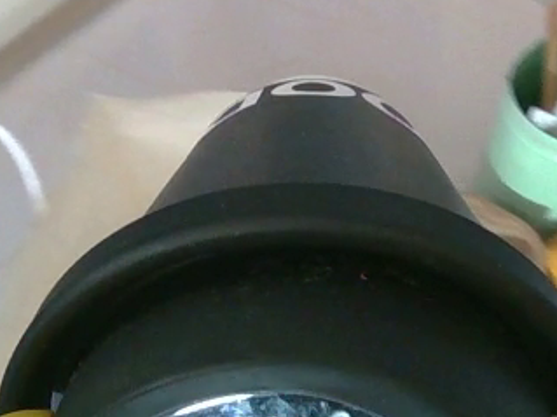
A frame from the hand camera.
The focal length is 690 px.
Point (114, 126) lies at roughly 36.8 cm from the camera.
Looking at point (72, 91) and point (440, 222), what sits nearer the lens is point (440, 222).
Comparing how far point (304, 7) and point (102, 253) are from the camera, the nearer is point (102, 253).
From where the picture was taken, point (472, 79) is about 67.7 cm away.
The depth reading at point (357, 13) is 73.1 cm.
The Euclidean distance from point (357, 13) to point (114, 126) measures 43.4 cm.
